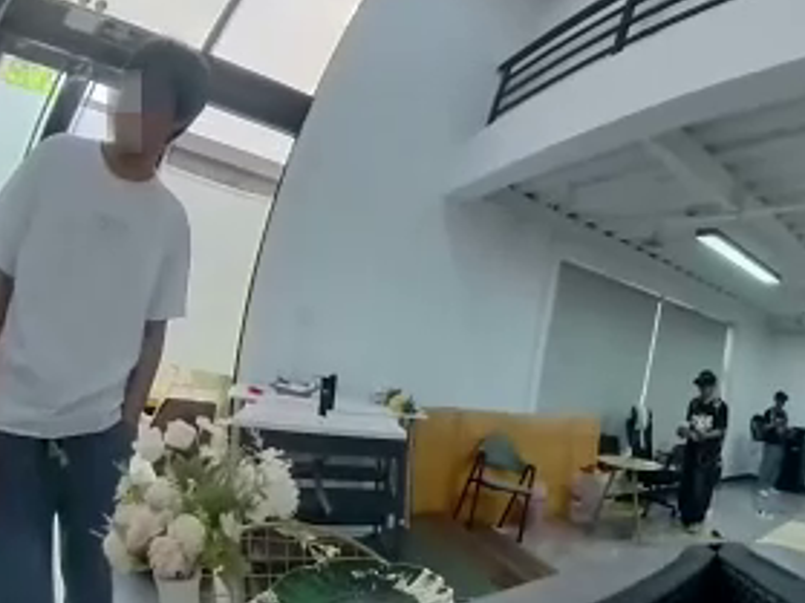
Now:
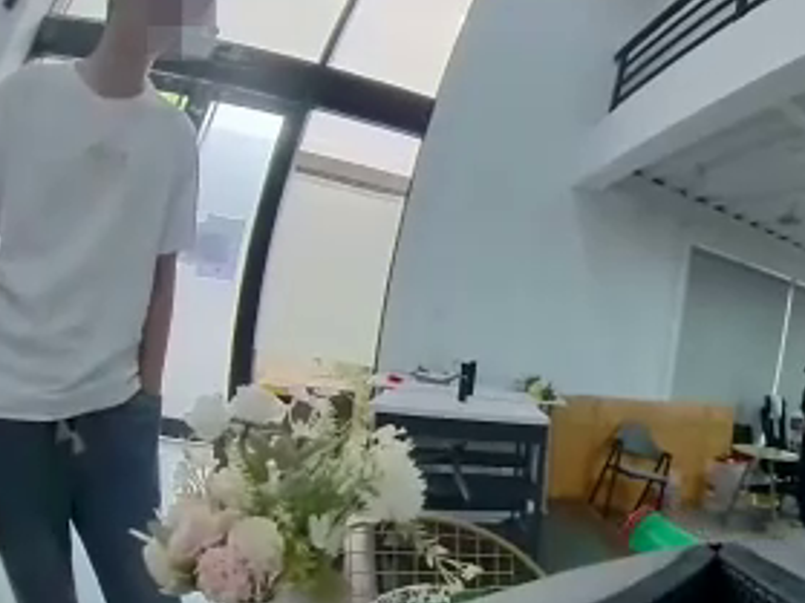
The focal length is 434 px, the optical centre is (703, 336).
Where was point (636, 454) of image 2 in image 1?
[499, 466]
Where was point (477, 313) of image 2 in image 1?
[344, 318]
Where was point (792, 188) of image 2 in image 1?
[659, 212]
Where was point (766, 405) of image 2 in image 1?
[632, 416]
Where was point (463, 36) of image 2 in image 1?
[350, 31]
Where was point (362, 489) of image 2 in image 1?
[256, 494]
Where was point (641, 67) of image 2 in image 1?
[523, 83]
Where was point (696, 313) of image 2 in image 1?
[563, 325]
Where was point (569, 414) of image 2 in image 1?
[431, 427]
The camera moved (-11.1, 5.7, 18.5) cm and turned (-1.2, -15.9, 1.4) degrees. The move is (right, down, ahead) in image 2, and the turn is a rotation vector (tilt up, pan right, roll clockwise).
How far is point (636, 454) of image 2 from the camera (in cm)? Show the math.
Same point in image 1: (499, 466)
Lens distortion: too large to triangulate
Estimated depth ≈ 349.6 cm
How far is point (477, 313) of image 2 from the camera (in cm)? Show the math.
Same point in image 1: (344, 318)
Lens distortion: too large to triangulate
Estimated depth ≈ 289.9 cm
